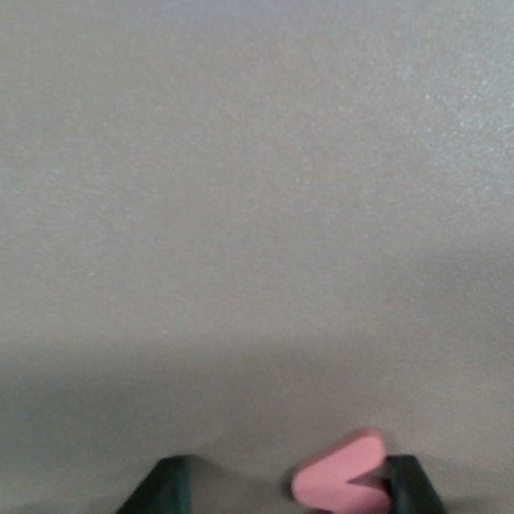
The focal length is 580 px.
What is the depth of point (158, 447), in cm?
15.4
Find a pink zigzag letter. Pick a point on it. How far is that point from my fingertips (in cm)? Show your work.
Where the fingertips would meet: at (289, 476), depth: about 16.4 cm
Pink zigzag letter: at (348, 505), depth: about 14.9 cm
Ahead = object depth - fingertip depth = 14.9 - 16.4 = -1.5 cm
Right of the fingertips: about 1.6 cm
Down from the fingertips: about 0.2 cm
Straight-line distance = sqrt(ahead^2 + right^2 + down^2) = sqrt((-1.5)^2 + 1.6^2 + 0.2^2) = 2.2 cm
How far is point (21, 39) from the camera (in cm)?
14.9
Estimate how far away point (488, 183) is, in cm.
14.9
